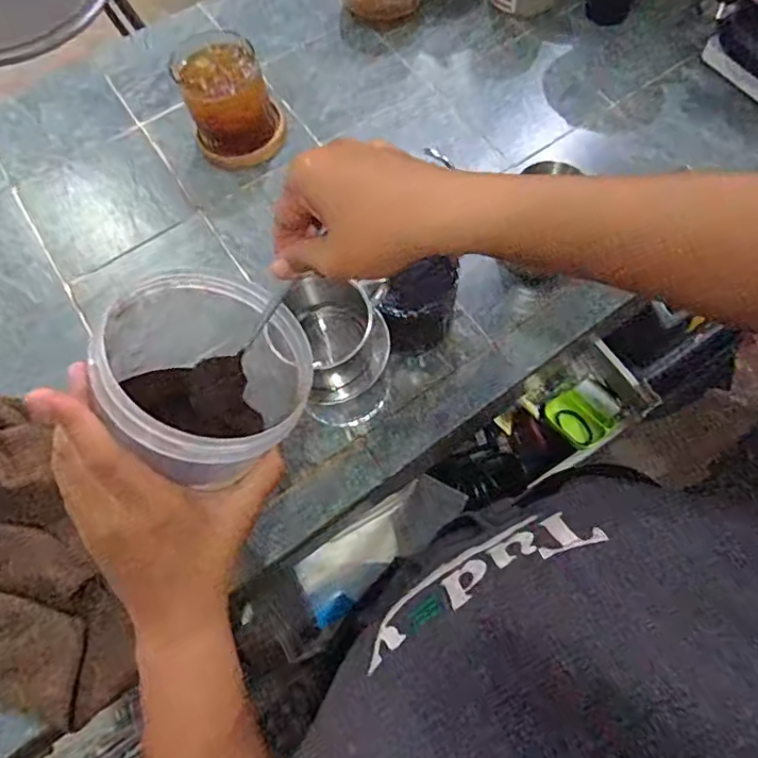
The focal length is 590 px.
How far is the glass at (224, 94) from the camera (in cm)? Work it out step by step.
Edge pixels: (200, 34), (253, 152)
Physical size: about 13.2 cm
Size in the image = sqrt((253 - 200)^2 + (152 - 34)^2) = 129 px
Distance from the camera = focal length * physical size / size in the image = 590 * 13.2 / 129 = 60.4 cm
